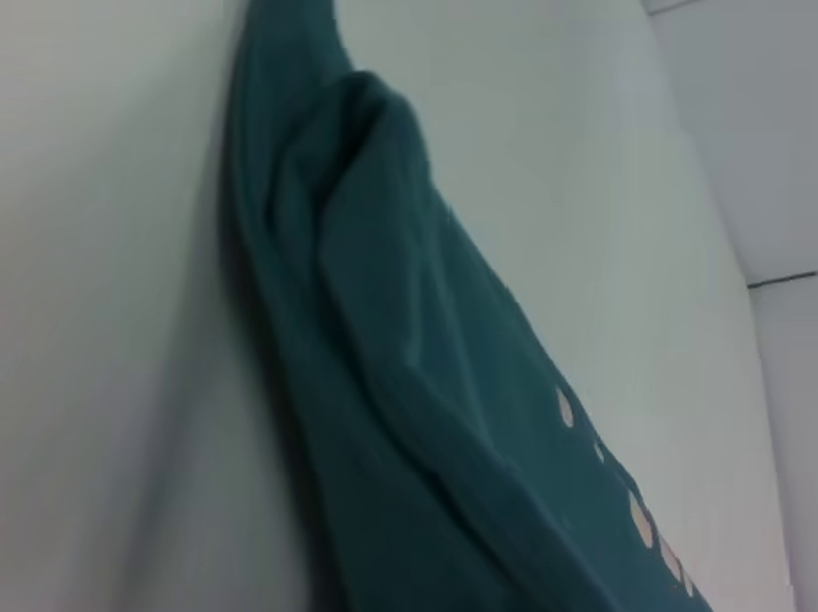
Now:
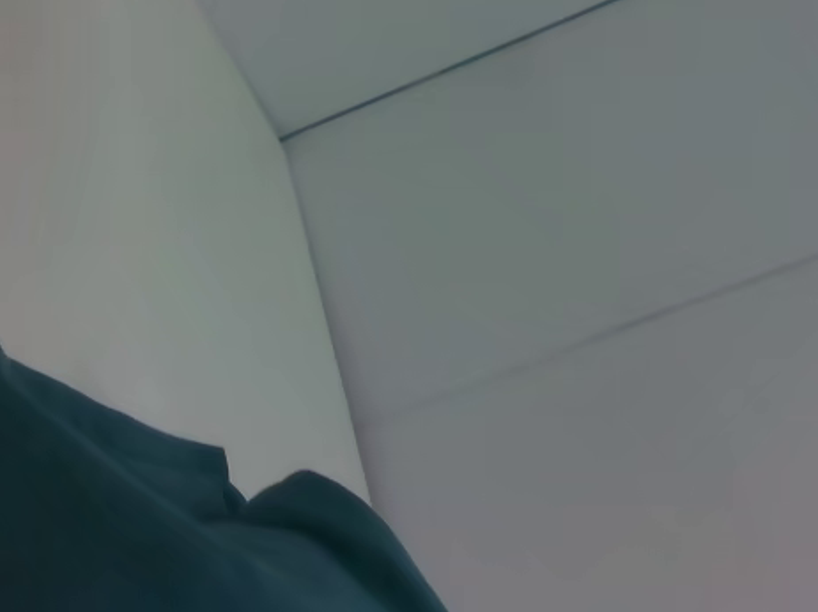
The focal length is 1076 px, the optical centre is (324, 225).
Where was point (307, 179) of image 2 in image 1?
[775, 334]
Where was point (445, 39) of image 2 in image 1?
out of view
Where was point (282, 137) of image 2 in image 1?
[750, 284]
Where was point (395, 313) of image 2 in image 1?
out of view
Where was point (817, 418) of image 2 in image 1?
out of view
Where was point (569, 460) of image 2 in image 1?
out of view
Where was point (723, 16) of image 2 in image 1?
out of view
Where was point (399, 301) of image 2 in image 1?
out of view
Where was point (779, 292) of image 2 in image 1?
out of view
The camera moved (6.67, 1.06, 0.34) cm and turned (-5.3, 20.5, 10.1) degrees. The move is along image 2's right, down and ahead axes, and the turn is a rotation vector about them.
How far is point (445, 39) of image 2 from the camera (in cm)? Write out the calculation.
Same point in image 1: out of view, so can't triangulate
Depth by eye ≈ 119.3 cm
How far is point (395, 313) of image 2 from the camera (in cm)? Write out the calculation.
Same point in image 1: out of view, so can't triangulate
Depth by eye ≈ 110.4 cm
